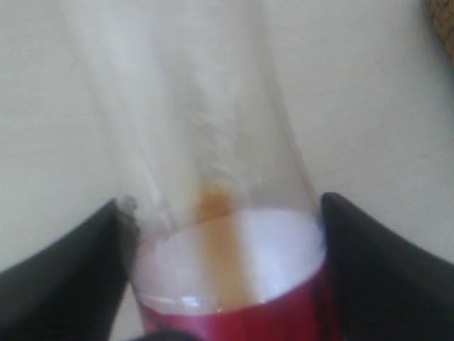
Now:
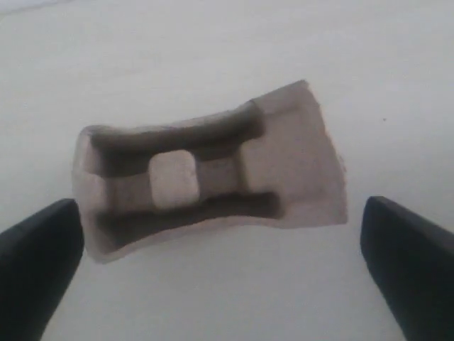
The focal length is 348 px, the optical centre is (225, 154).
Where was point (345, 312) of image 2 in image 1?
[40, 72]
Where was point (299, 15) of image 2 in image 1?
out of view
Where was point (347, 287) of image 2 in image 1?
[49, 35]
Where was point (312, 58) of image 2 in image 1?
out of view
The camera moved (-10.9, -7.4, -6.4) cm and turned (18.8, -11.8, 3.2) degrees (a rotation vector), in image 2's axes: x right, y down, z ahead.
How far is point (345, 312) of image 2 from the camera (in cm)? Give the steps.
Same point in image 1: (40, 72)
Lens distortion: small
Without the rotation = (40, 72) rotated by (-18.8, 11.8, -3.2) degrees = (126, 197)
Disparity in x = 126 − 345 = -219 px
Pixels from centre = 126 − 225 = -99 px
Depth = (focal length × move right − pixels from centre × move ahead) / disparity = (348 × (-10.9) − (-99) × (-6.4)) / (-219) = (-3793.2 − 633.6) / (-219) = -4426.8 / (-219) = 20.2 cm
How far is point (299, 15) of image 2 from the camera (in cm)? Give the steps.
Same point in image 1: out of view, so can't triangulate
Depth by eye ≈ 26.2 cm
